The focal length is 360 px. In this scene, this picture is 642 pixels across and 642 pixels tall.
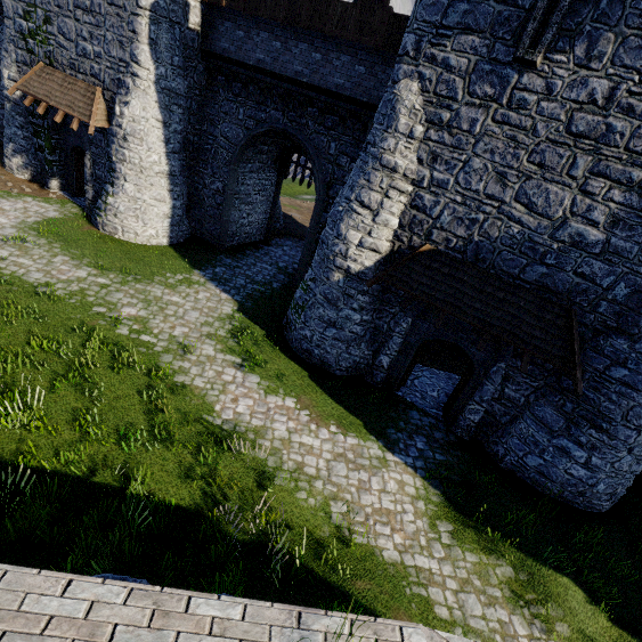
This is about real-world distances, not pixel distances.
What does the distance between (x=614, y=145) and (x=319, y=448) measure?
1026cm

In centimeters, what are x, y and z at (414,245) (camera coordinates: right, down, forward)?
(288, -233, 1122)

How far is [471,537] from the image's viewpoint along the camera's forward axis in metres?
8.97

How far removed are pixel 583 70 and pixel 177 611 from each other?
11666 mm

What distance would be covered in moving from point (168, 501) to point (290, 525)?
266 cm

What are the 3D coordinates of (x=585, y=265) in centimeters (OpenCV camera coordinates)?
(674, -143, 926)

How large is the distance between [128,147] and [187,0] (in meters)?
6.16

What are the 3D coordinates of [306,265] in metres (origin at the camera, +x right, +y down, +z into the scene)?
(-0.70, -2.64, 17.15)

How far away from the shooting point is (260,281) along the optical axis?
58.0 feet

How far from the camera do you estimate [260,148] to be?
17.9 metres

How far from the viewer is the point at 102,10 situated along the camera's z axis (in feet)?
46.7

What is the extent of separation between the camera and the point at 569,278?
375 inches

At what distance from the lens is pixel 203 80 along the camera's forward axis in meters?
16.7

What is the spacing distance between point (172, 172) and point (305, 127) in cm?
652

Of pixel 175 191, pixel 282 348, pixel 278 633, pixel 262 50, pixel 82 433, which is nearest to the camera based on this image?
pixel 278 633

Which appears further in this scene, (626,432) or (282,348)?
(282,348)

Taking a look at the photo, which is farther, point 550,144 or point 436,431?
point 436,431

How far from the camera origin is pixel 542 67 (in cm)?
846

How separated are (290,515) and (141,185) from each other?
15.0 m

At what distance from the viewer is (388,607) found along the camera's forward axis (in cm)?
688

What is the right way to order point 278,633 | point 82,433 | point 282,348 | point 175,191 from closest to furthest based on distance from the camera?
point 278,633 < point 82,433 < point 282,348 < point 175,191

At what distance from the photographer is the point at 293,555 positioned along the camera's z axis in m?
7.06
